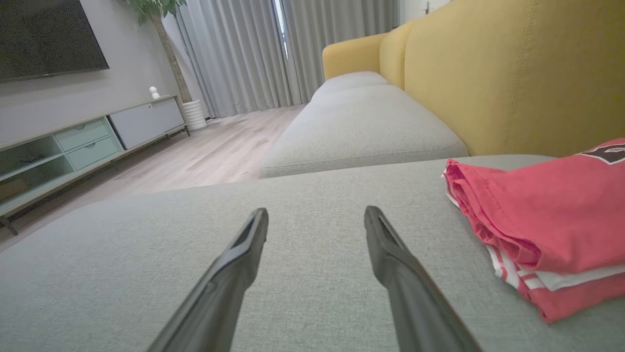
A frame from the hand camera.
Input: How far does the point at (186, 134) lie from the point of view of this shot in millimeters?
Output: 3122 millimetres
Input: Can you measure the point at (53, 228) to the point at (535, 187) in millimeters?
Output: 764 millimetres
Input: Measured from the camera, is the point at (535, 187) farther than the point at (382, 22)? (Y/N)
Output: N
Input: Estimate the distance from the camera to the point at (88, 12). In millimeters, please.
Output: 2110 millimetres
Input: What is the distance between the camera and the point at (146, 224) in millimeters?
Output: 373 millimetres
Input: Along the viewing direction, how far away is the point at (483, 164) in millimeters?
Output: 376 millimetres
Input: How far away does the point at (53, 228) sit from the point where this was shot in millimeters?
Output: 455 millimetres
